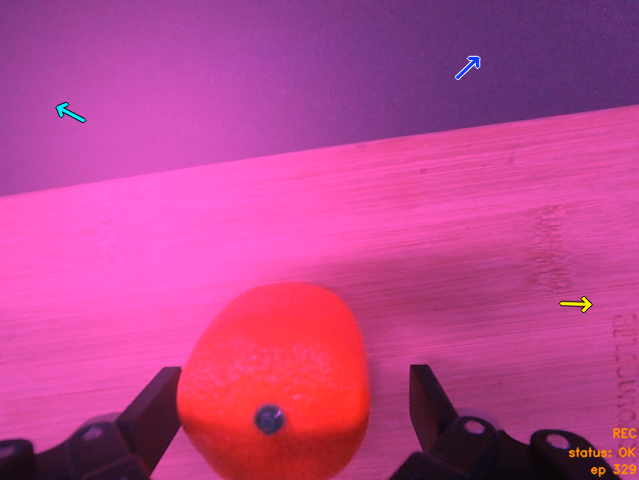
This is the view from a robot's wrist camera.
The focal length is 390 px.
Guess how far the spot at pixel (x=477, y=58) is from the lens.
0.162 meters

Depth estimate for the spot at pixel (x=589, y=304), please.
0.163 meters

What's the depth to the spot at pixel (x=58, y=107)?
0.170 meters

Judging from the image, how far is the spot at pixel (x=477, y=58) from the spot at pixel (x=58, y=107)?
0.184 meters

